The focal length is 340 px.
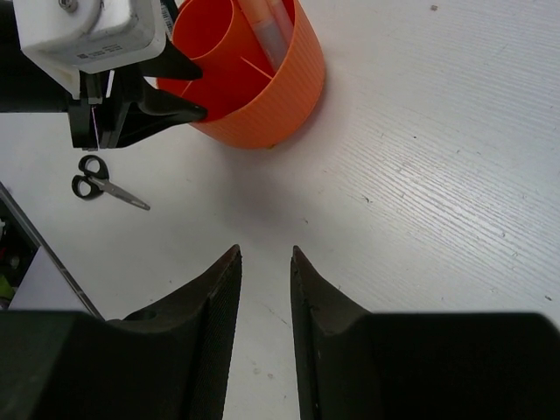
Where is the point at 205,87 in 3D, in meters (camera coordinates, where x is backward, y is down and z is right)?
(-0.299, -0.111, -0.066)

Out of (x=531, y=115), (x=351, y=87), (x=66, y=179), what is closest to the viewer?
(x=531, y=115)

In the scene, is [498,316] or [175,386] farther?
[175,386]

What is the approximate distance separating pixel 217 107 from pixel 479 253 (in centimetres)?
25.6

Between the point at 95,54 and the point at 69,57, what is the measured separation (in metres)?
0.01

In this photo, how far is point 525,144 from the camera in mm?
261

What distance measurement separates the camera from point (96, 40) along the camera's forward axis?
141mm

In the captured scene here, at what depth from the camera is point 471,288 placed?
0.26 m

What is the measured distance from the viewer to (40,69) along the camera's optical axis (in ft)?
0.57

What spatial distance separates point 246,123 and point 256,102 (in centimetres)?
2.4

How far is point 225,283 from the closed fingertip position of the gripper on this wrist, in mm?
47

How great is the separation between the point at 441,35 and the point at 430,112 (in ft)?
0.24

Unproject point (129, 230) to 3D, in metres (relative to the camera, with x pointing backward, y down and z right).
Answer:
(-0.435, 0.019, -0.193)

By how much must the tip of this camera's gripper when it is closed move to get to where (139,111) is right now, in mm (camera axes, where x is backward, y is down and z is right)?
(-85, -88, -91)

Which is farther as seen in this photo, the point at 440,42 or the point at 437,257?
the point at 440,42

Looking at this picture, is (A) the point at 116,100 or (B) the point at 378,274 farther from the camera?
(B) the point at 378,274

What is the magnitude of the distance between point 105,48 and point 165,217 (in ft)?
0.92

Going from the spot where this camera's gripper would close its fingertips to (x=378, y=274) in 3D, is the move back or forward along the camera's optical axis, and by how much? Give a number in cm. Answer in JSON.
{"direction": "forward", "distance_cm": 14.2}

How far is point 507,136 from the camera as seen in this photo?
0.877 feet

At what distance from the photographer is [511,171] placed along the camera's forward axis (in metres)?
0.26

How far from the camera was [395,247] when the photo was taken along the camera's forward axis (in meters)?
0.29

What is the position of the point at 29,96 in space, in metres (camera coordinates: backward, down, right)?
(-0.181, -0.063, -0.134)

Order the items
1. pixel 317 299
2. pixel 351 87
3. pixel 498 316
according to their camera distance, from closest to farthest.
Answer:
pixel 498 316 < pixel 317 299 < pixel 351 87

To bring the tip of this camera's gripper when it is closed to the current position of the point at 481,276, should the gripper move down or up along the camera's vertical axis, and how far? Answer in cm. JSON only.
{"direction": "down", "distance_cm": 3.0}

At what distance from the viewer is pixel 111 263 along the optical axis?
0.44m

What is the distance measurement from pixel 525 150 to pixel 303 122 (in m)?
0.18

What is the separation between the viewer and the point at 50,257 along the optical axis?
49.7cm
